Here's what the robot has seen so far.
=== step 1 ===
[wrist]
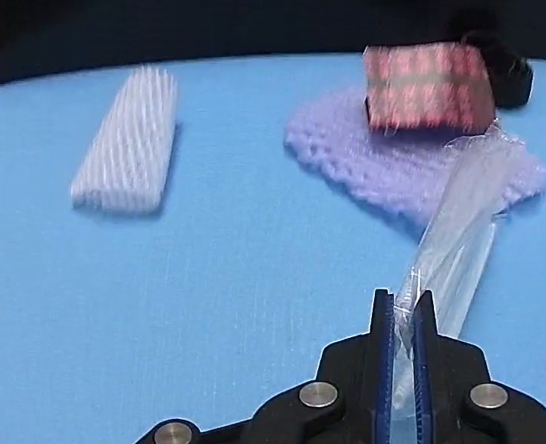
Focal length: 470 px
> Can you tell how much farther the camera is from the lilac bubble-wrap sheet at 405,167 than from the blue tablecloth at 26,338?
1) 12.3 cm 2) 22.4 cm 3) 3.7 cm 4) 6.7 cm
3)
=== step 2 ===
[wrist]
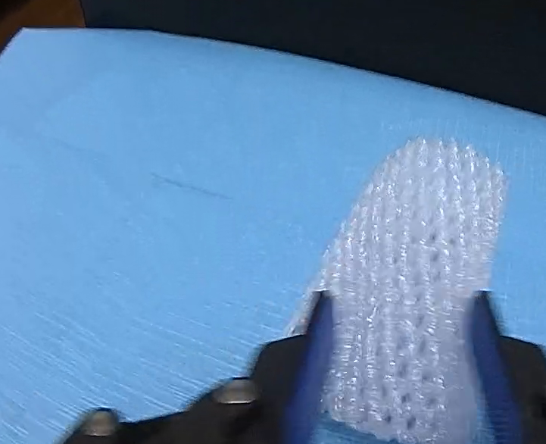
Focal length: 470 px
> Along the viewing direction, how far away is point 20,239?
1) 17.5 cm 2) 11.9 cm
1)
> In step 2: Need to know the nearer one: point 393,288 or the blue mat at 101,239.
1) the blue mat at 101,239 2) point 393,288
2)
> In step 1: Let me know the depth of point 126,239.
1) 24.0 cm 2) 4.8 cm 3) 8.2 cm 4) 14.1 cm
1)
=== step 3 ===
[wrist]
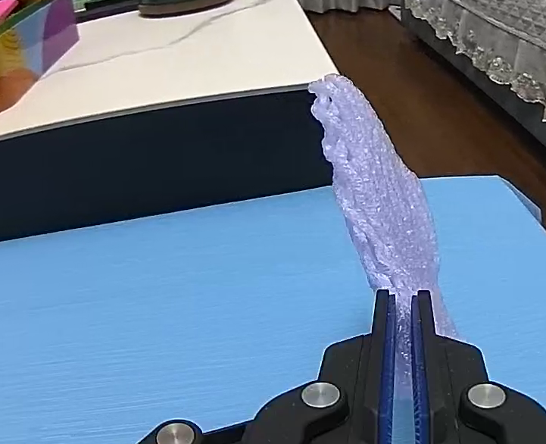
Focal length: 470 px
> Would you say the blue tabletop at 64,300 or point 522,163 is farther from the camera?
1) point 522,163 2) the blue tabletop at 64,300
1)
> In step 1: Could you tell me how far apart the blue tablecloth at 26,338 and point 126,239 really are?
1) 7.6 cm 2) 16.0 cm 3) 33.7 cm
1)
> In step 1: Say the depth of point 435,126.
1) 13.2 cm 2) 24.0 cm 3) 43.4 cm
2)
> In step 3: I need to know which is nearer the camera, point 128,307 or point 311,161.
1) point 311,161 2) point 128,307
2)
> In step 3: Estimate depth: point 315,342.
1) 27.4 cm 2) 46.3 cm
1)
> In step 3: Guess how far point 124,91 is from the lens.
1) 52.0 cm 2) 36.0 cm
2)
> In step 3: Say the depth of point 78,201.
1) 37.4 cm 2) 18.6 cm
1)
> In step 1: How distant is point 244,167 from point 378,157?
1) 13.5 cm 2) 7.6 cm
2)
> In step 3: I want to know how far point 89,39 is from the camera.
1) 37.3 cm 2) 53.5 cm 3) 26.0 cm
2)
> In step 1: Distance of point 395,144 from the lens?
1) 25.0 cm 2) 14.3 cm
1)
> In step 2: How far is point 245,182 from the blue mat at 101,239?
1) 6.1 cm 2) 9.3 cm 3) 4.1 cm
1)
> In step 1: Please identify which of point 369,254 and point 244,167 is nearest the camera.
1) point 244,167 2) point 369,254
2)
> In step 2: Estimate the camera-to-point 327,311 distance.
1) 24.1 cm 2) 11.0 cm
2)
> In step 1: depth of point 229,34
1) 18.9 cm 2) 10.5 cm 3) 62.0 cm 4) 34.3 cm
4)
